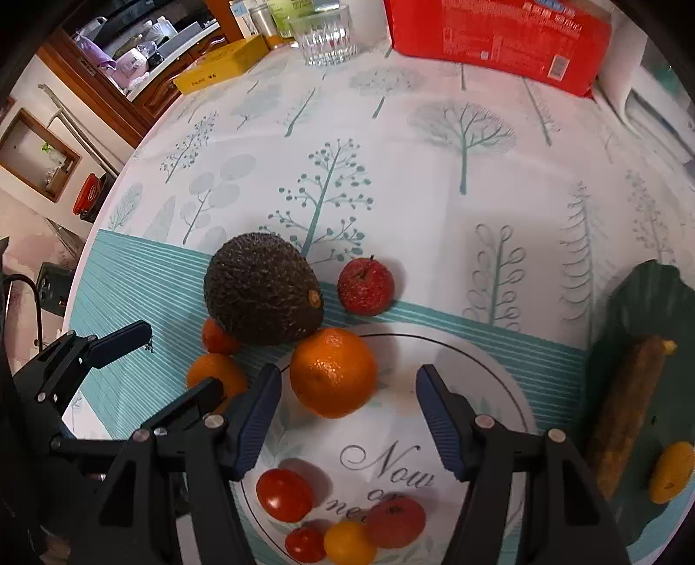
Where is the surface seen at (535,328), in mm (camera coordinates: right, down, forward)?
(116, 18, 134)

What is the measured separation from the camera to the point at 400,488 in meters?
0.13

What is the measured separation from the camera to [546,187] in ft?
0.50

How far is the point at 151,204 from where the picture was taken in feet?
0.80

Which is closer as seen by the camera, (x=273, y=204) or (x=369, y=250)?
(x=369, y=250)

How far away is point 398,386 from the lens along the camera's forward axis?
0.14 m

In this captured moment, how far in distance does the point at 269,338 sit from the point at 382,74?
306 mm

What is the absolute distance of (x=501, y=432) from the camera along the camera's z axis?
6.8 cm

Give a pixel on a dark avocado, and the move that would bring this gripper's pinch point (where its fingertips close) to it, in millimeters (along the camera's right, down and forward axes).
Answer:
[263,288], offset (-40, -41, -12)

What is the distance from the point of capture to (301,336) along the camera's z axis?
4.97 inches

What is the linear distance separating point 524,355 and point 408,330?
75mm

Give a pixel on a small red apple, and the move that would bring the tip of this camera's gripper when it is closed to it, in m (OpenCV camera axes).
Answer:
(366, 286), offset (0.008, -0.043, 0.008)

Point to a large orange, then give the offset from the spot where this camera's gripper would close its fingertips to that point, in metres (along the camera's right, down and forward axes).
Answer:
(332, 371), offset (-0.009, -0.004, -0.012)

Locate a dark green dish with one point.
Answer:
(642, 304)

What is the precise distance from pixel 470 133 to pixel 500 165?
0.04m

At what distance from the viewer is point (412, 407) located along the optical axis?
0.457 feet

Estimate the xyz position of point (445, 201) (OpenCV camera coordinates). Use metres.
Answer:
(0.068, -0.067, 0.167)

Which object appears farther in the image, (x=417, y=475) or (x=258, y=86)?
(x=258, y=86)

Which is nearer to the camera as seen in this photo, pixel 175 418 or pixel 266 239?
pixel 175 418

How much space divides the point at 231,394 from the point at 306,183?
0.16 m

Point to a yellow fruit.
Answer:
[670,471]

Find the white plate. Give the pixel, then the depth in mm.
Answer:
[478,391], 134 mm

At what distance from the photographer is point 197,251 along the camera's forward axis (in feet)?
0.66
